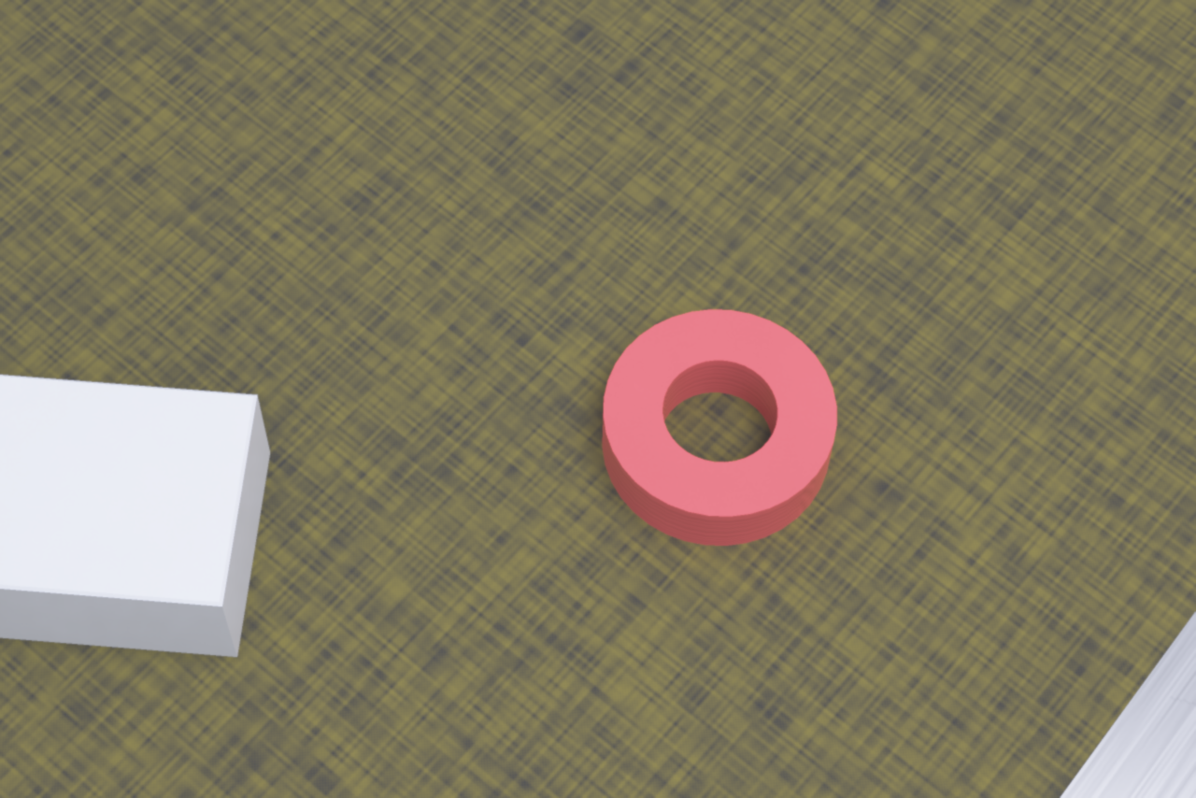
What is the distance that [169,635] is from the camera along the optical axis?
0.649 metres

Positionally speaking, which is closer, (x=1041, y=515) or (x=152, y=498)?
(x=152, y=498)

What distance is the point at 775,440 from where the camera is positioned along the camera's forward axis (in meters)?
0.671

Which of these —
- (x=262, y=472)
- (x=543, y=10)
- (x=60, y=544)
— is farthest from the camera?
(x=543, y=10)

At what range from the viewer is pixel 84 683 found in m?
0.655

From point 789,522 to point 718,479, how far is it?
0.092ft

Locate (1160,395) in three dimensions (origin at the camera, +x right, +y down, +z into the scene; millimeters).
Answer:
(162, -1, 702)

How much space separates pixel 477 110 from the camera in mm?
744

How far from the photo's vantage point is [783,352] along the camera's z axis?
26.95 inches

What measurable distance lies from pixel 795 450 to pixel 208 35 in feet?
0.762

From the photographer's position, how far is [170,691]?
25.75 inches

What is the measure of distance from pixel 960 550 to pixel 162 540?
218 millimetres

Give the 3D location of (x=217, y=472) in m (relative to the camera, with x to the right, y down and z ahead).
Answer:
(-0.101, 0.019, 0.645)

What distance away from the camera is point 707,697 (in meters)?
0.656

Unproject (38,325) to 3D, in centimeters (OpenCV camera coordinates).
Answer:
(-16.2, -2.1, 70.6)

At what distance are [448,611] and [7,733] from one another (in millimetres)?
121

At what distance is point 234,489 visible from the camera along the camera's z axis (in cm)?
64.3

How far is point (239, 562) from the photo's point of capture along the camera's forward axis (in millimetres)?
650

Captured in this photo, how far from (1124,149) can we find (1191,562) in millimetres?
138

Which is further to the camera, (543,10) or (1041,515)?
(543,10)

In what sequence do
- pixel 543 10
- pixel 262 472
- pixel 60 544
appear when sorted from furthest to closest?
1. pixel 543 10
2. pixel 262 472
3. pixel 60 544

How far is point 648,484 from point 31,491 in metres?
0.164
